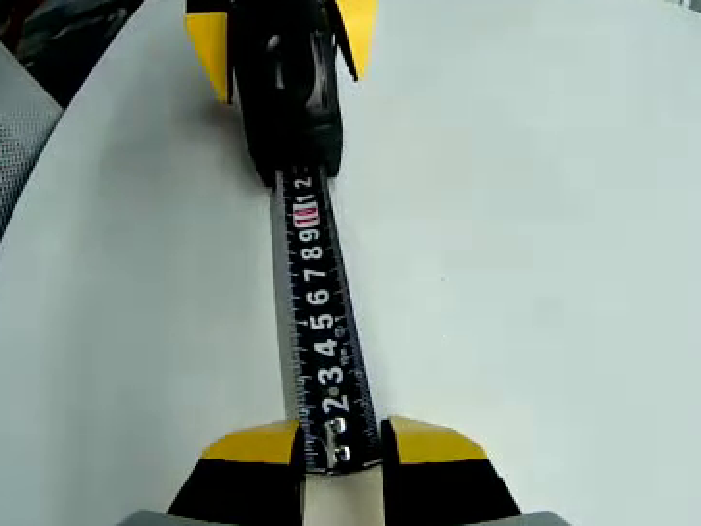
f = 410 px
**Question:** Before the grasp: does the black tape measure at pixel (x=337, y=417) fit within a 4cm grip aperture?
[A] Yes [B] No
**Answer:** A

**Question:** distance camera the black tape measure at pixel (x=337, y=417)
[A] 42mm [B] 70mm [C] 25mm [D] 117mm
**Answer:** D

